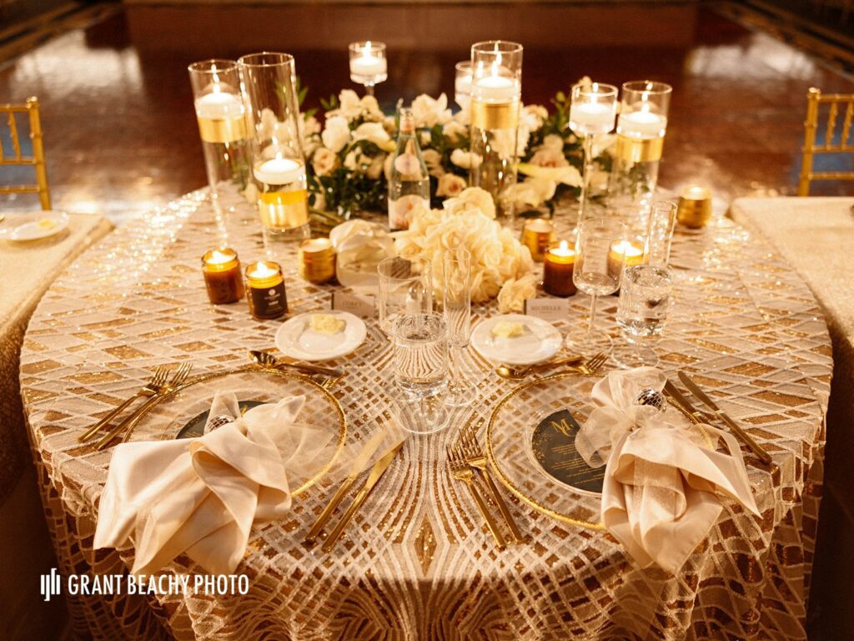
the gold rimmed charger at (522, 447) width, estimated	1 foot
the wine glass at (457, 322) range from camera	5 feet
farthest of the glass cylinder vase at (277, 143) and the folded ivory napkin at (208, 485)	the glass cylinder vase
